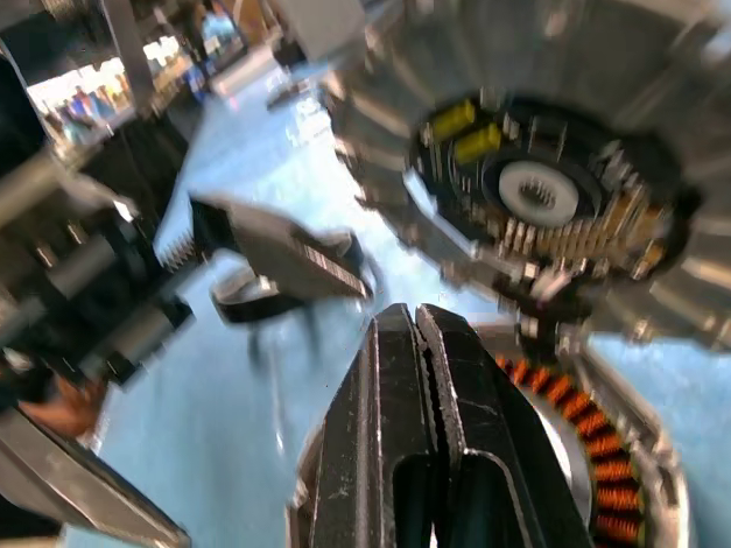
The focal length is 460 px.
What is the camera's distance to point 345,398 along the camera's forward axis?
0.068 meters

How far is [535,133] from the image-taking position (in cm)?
7.9

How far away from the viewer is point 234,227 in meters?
0.149

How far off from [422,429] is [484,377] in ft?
0.045

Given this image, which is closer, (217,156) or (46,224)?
(46,224)

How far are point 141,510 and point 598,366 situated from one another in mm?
108

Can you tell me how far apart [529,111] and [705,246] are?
0.036 m

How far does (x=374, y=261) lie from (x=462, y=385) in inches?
7.15

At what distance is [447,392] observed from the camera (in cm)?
6.6

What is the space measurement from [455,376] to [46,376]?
0.398 ft

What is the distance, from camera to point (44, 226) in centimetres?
12.9

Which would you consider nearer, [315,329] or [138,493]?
[138,493]

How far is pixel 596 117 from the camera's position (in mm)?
71

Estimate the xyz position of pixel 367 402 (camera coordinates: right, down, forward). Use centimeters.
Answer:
(0.0, 1.8, 6.5)

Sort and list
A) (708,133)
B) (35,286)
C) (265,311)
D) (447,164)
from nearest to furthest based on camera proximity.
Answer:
(708,133) < (447,164) < (35,286) < (265,311)

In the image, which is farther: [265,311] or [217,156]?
[217,156]

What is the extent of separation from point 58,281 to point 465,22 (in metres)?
0.124

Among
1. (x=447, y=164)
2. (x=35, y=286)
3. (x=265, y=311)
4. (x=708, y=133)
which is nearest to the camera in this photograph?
(x=708, y=133)

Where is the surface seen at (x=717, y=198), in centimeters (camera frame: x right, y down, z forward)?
(5.3, -1.1, 6.9)

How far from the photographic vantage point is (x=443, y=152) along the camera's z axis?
95mm

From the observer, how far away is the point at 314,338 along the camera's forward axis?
222mm

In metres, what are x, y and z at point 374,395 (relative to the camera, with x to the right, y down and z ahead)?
(0.001, 0.018, 0.066)

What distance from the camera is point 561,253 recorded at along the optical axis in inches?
3.91
